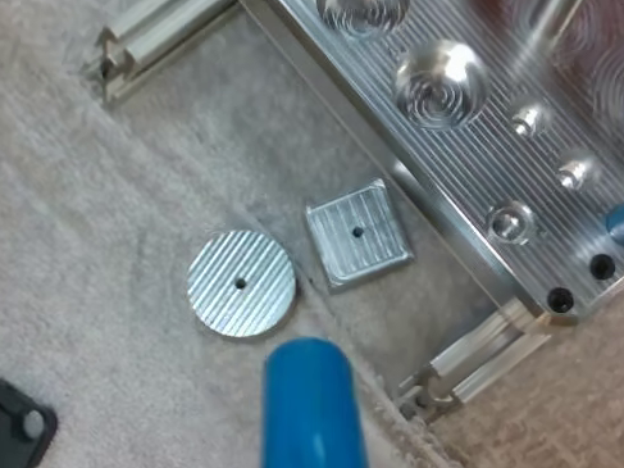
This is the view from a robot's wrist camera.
<question>If you sort the round grey disc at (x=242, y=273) and the metal fixture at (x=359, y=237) by x ascending, which is at index 0, the metal fixture or the round grey disc?</question>
<answer>the round grey disc</answer>
<question>If the round grey disc and the metal fixture traded places, would the round grey disc end up to the right or left of the metal fixture?</question>
<answer>right</answer>
